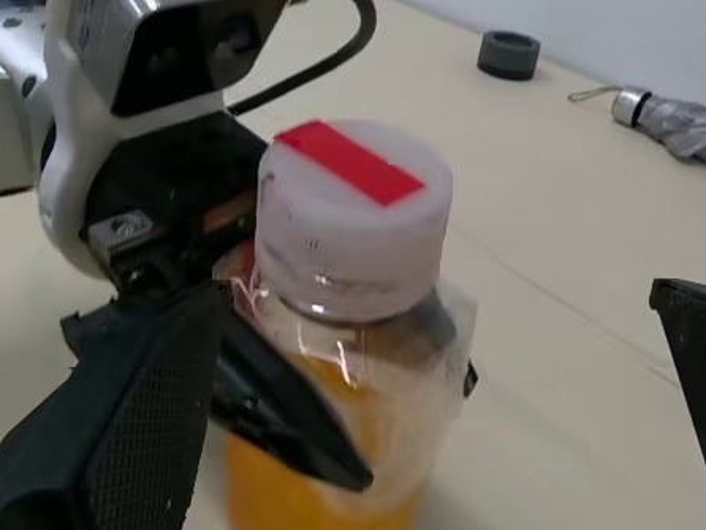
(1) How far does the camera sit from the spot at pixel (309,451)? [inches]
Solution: Estimated at 5.1 in.
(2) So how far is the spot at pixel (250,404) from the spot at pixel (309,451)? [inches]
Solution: I get 0.6 in.
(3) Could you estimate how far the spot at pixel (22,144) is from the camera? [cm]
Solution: Roughly 20.7 cm.
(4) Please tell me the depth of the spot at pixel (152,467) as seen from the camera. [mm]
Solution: The depth is 72 mm.
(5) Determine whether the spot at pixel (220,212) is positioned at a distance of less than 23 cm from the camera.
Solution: yes
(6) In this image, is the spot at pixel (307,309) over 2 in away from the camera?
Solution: yes
